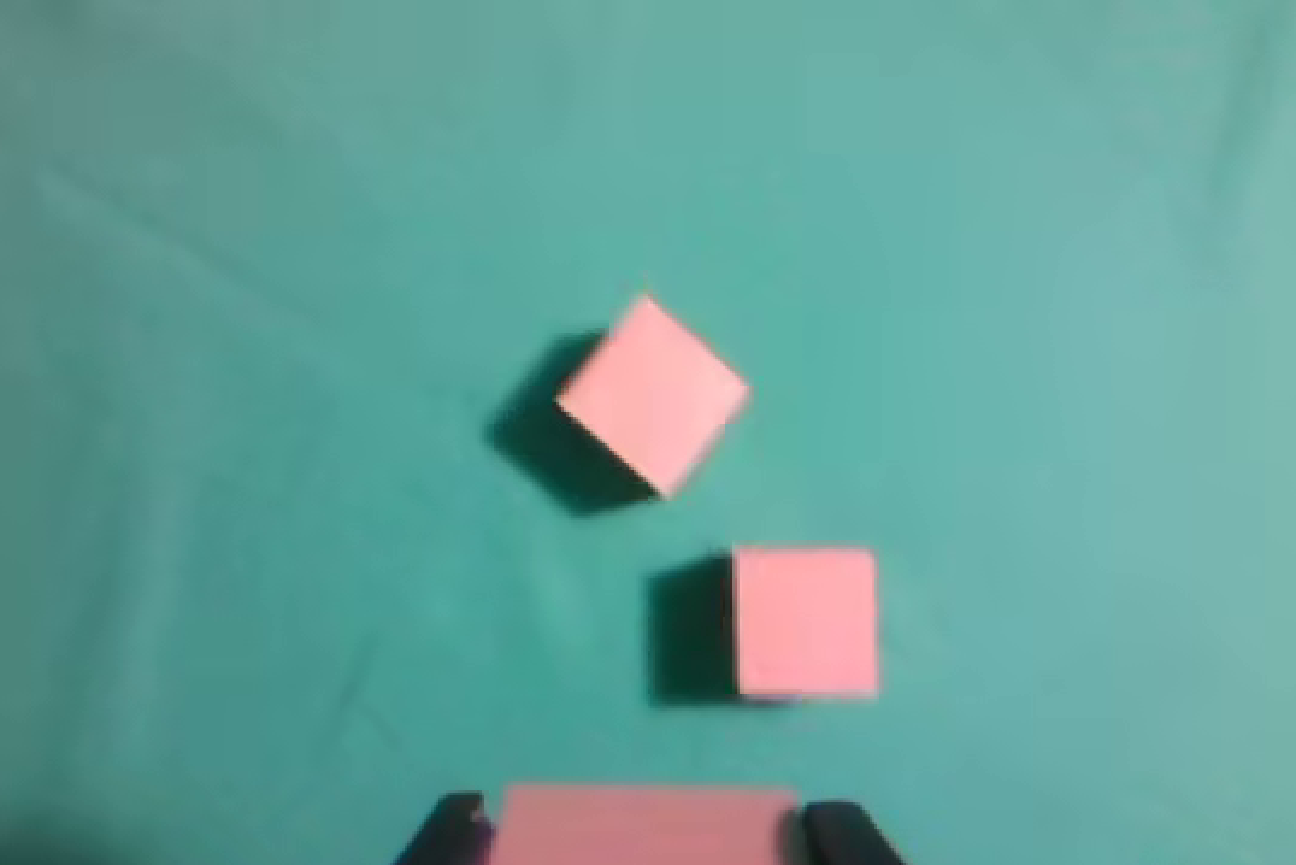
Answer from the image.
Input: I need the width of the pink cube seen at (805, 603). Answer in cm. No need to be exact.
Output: 3
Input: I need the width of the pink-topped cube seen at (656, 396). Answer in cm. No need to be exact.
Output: 3
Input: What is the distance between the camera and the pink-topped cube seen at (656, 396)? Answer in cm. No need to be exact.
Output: 26
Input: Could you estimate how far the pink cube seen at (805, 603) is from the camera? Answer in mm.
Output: 260
